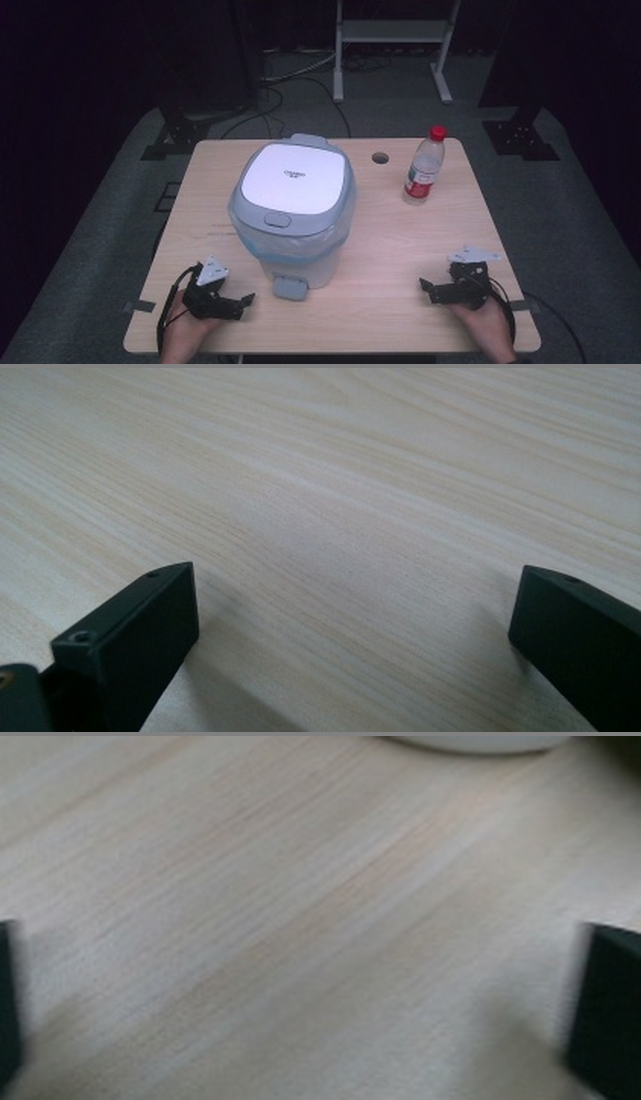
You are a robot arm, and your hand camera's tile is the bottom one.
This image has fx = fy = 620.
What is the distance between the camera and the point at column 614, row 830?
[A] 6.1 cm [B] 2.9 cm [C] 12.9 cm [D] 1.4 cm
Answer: [C] 12.9 cm
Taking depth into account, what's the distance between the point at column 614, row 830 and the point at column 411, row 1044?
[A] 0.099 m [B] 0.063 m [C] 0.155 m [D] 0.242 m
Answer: [B] 0.063 m
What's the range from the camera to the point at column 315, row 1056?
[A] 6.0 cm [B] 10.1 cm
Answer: [B] 10.1 cm
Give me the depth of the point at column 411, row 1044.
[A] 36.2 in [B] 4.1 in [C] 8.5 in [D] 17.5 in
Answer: [B] 4.1 in
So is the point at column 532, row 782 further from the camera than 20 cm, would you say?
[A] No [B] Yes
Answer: [A] No
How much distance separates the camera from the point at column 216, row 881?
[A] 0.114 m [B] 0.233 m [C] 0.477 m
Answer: [A] 0.114 m
